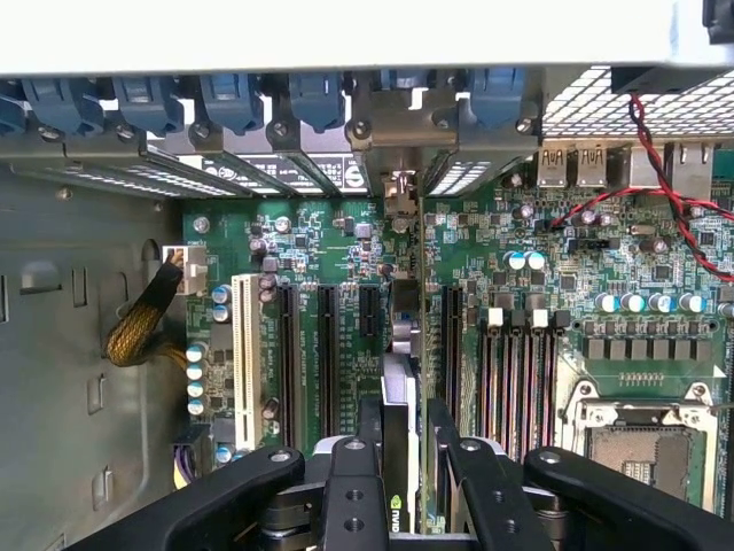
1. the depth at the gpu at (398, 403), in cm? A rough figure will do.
Depth: 14cm.
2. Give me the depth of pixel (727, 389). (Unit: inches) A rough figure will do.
9in.
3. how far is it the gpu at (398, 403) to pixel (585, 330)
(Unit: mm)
Close to 131mm.
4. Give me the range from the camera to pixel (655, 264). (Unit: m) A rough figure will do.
0.22m, roughly.
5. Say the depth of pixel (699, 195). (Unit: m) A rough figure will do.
Somewhere near 0.19m.
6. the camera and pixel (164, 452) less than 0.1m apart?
nope
